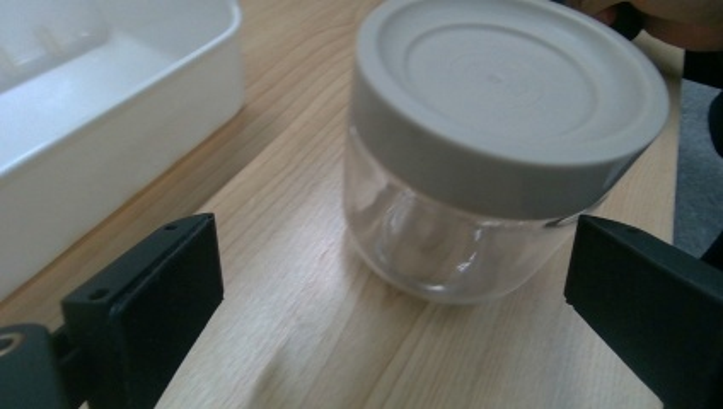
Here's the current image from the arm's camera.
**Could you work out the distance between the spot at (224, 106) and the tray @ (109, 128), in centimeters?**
5.7

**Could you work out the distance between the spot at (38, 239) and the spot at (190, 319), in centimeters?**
8.9

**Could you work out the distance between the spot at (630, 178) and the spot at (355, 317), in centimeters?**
16.5

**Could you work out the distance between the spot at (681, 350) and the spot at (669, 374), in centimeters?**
0.6

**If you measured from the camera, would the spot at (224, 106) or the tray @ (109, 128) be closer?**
tray @ (109, 128)

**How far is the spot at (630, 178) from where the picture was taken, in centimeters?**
19.5

